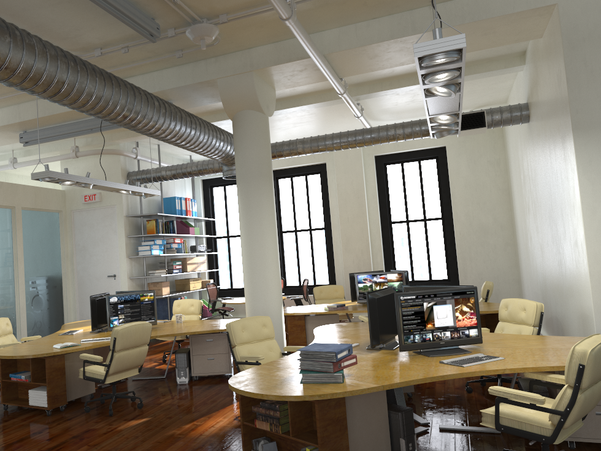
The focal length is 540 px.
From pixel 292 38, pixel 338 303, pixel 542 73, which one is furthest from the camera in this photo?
pixel 338 303

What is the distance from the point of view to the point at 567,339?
5.55 metres

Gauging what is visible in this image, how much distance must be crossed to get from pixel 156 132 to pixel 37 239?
5708 mm

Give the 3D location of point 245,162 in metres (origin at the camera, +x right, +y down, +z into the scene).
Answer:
(-0.75, -0.87, 7.46)

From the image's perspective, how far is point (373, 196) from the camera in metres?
13.7

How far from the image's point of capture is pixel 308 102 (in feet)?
32.0

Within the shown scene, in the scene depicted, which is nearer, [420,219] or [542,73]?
[542,73]

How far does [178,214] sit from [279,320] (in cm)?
607

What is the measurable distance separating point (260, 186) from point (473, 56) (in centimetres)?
386

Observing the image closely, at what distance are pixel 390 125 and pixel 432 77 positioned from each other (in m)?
5.52

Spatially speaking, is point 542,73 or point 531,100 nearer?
point 542,73

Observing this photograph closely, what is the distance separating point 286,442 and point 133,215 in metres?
8.01

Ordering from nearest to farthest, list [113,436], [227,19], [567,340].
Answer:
[113,436] < [567,340] < [227,19]

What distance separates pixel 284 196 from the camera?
20758 mm

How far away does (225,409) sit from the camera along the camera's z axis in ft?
19.9

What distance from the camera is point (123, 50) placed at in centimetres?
652

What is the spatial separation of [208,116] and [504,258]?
7.24m

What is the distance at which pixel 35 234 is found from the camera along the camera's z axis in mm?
10710

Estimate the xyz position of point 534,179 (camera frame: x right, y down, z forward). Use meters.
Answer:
(3.52, -0.71, 9.20)

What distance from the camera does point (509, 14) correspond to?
6.47 m

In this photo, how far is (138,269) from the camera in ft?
38.3

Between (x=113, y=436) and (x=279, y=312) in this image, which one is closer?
(x=113, y=436)

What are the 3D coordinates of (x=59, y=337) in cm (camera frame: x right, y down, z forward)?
(-339, 159, 724)
